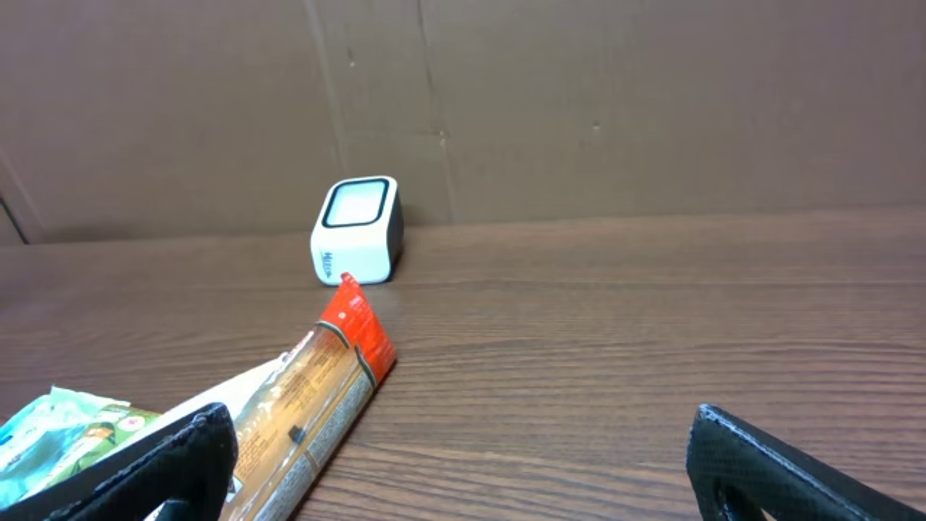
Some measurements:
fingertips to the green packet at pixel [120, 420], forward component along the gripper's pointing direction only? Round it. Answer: The approach depth from the fingertips to the green packet at pixel [120, 420] is about 18 centimetres.
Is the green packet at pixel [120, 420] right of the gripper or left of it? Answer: In this image, the green packet at pixel [120, 420] sits on the gripper's left.
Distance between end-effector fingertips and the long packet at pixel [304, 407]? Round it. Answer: Measured from the fingertips, the long packet at pixel [304, 407] is 24 centimetres away.
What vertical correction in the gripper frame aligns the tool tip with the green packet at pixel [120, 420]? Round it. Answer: The TCP, moving up or down in the end effector's frame to center on the green packet at pixel [120, 420], needs to go 17 centimetres down.
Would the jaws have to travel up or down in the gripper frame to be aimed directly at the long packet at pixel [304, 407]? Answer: In the gripper's frame, the vertical direction toward the long packet at pixel [304, 407] is down.
